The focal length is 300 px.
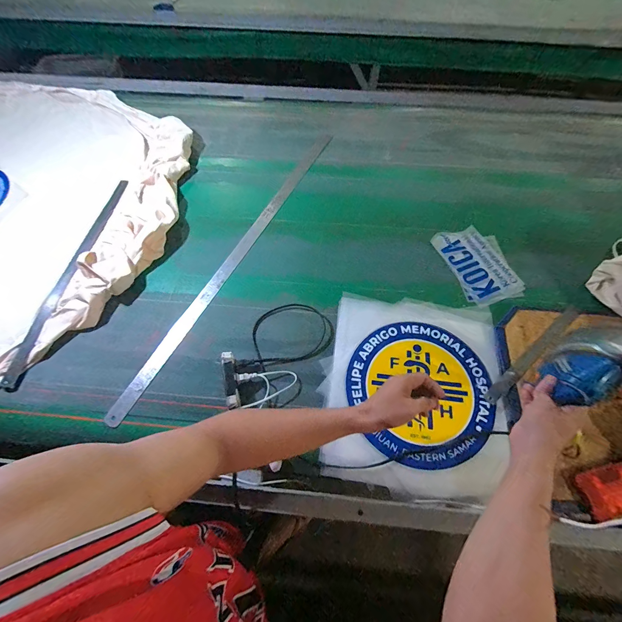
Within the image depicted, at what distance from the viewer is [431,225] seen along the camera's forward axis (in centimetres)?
83.1

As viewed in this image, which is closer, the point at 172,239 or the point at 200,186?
the point at 172,239

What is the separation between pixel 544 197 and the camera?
2.899 ft

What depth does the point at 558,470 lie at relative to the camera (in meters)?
0.545

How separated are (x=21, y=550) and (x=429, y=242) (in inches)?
33.93

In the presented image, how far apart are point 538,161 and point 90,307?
1.361 m

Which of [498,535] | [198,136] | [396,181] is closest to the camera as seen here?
[498,535]

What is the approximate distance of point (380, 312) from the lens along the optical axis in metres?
0.702

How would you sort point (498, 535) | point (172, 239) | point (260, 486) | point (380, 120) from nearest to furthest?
point (498, 535) < point (260, 486) < point (172, 239) < point (380, 120)

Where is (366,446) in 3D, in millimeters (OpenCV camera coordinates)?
(107, 262, 576)

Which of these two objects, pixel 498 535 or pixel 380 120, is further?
pixel 380 120

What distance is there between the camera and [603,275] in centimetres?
71.0

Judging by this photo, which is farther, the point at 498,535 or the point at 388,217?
the point at 388,217

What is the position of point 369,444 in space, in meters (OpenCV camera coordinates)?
(0.114, 0.258, 0.577)

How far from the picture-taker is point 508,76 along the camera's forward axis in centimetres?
151.7

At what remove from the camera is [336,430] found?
0.443m

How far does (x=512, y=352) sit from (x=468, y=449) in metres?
0.234

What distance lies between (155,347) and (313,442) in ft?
1.456

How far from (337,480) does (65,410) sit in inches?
22.48

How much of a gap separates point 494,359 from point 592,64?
1.679 metres

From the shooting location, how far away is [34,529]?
0.177m

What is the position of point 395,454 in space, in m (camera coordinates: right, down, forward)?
(0.161, 0.273, 0.568)

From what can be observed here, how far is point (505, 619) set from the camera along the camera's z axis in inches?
11.99
